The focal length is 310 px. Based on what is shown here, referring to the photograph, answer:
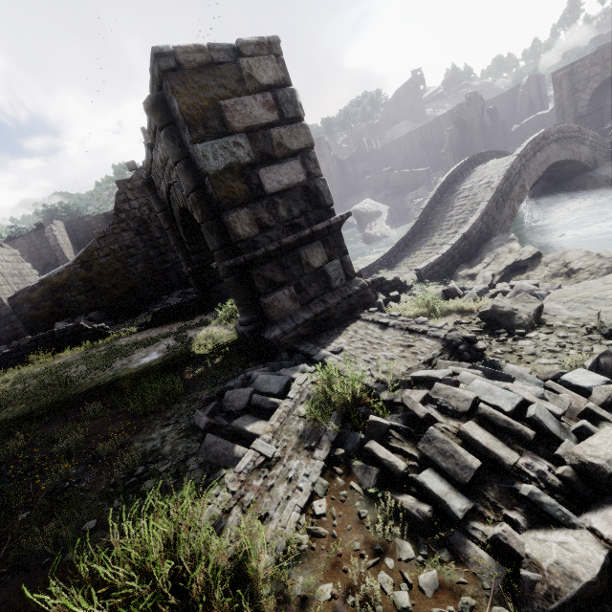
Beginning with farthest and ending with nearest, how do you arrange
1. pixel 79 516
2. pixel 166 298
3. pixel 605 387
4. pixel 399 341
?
pixel 166 298 > pixel 399 341 > pixel 605 387 > pixel 79 516

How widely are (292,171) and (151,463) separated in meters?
5.87

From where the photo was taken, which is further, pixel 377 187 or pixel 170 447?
pixel 377 187

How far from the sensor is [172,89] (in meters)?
5.41

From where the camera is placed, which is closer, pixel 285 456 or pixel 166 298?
pixel 285 456

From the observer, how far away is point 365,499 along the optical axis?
324 centimetres

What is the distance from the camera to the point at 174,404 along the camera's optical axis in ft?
19.2

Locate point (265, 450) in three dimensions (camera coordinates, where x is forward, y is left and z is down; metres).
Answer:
(3.66, 0.49, 1.73)

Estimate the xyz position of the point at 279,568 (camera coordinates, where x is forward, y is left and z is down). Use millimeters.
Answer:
(2740, 235, 2351)

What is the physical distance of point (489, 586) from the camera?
2.37 m

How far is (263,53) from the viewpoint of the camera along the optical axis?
6055mm

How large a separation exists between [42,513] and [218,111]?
265 inches

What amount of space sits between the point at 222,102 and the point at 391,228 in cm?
3132

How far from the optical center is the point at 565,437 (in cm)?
312

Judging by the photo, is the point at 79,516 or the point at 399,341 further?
the point at 399,341

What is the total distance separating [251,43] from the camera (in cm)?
590

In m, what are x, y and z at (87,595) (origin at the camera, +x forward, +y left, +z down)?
(2.73, 1.95, 2.58)

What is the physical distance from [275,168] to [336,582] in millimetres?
6487

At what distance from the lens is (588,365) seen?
4.12 metres

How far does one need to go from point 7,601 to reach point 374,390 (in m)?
4.17

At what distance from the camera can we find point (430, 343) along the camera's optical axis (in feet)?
16.9

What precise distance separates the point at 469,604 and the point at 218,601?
1.98m

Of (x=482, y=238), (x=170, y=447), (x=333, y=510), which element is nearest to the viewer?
(x=333, y=510)
